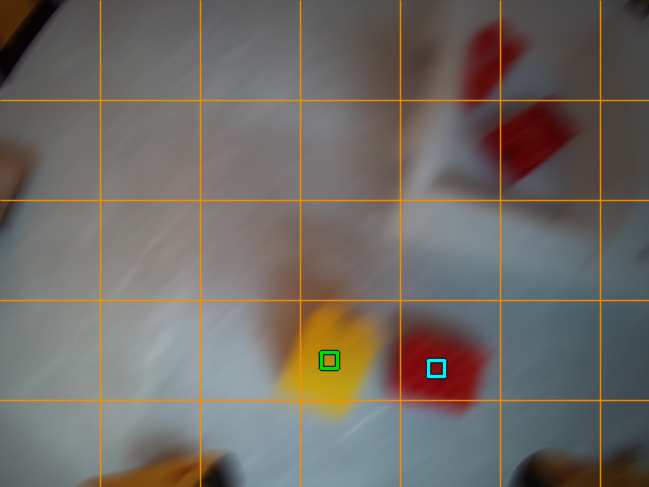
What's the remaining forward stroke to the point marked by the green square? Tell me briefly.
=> Approx. 2.9 inches.
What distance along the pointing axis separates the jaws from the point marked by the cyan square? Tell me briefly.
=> Roughly 3.3 inches ahead of the tips.
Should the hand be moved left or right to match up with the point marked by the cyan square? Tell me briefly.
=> Pretty sure it's right.
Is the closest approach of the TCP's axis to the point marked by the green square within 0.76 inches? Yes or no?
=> no
